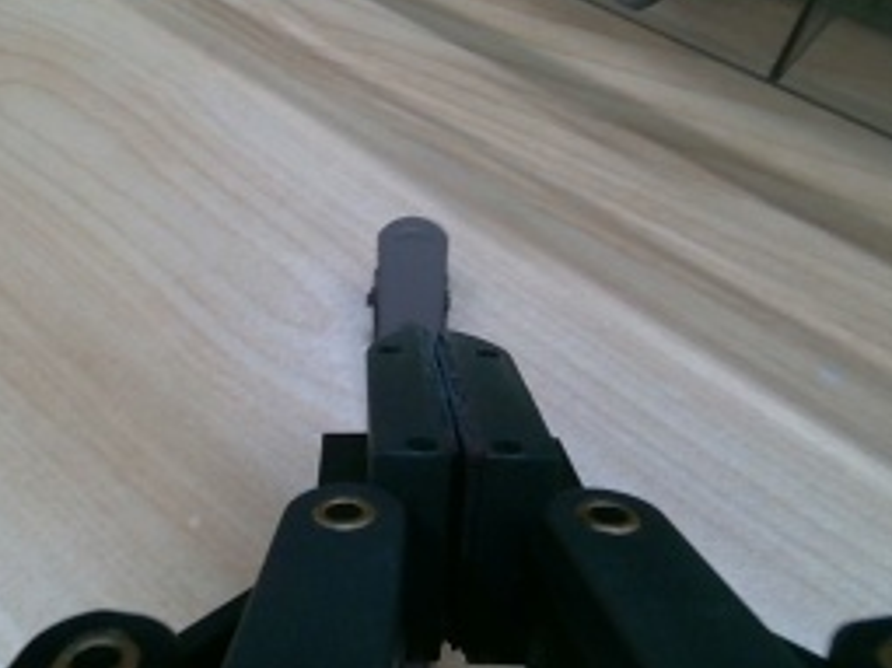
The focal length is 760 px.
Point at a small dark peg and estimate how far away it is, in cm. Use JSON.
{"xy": [411, 271], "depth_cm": 11.1}
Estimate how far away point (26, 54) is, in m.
0.18
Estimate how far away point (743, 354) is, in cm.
13.1
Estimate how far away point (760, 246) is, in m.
0.14
